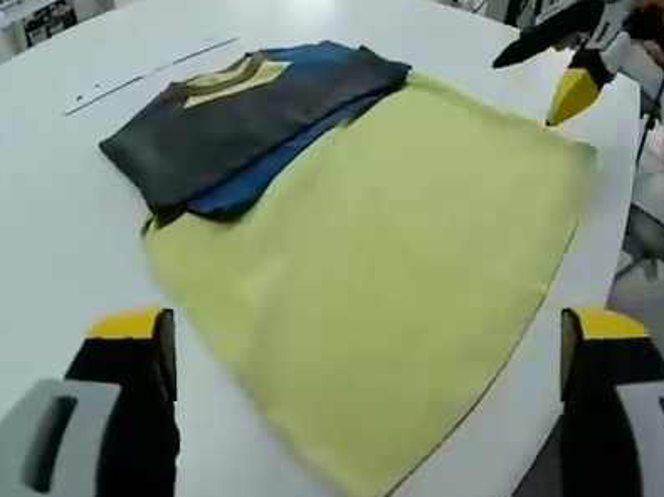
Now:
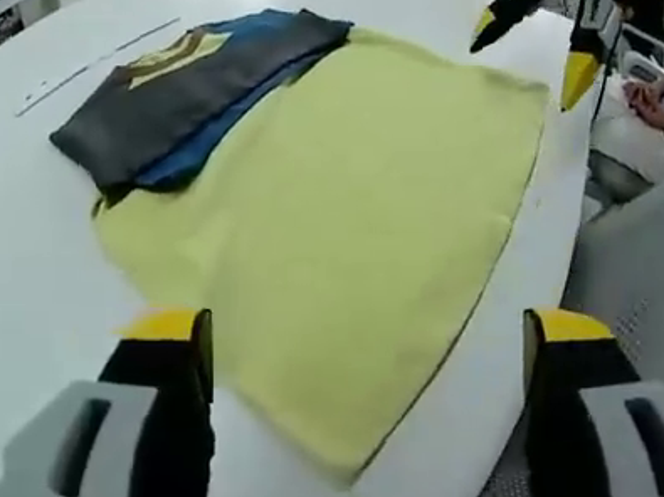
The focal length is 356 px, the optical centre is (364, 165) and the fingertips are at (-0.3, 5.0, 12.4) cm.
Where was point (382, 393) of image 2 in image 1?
[408, 437]
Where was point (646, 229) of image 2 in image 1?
out of view
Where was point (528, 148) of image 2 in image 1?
[570, 213]
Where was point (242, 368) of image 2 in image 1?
[277, 403]
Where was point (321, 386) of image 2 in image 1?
[352, 427]
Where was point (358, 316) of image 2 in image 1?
[395, 365]
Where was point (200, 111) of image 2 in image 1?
[257, 144]
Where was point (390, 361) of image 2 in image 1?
[421, 409]
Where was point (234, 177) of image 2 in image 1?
[287, 215]
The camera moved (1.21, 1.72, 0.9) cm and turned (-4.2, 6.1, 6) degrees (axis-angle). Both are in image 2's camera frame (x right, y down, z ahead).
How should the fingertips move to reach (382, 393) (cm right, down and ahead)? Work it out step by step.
In image 1: (408, 437)
Lens distortion: too large to triangulate
Depth ≈ 14.2 cm
Right of the camera ≈ 0.8 cm
Down from the camera ≈ 10.8 cm
Offset = (right, down, depth) - fingertips = (0.8, 10.8, 14.2) - (-0.3, 5.0, 12.4) = (1.1, 5.8, 1.8) cm
Would the fingertips close on that exact spot? no
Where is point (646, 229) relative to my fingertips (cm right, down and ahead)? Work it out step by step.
In image 1: out of view, so can't triangulate
Depth ≈ 16.3 cm
Right of the camera ≈ 17.1 cm
Down from the camera ≈ 3.9 cm
Offset = (right, down, depth) - fingertips = (17.1, 3.9, 16.3) - (-0.3, 5.0, 12.4) = (17.4, -1.1, 3.9) cm
Would the fingertips close on that exact spot? no
